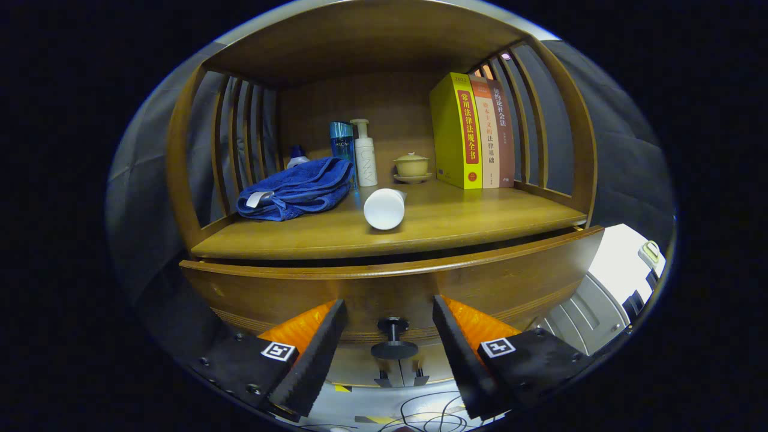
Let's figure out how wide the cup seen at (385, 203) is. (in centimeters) Approximately 3.8cm
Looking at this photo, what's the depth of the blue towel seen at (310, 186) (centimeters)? Approximately 25.9cm
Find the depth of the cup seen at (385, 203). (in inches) Approximately 7.1in
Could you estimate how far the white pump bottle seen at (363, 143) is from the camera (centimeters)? Approximately 41.7cm
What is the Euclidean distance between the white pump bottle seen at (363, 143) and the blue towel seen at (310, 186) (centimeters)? Approximately 22.7cm
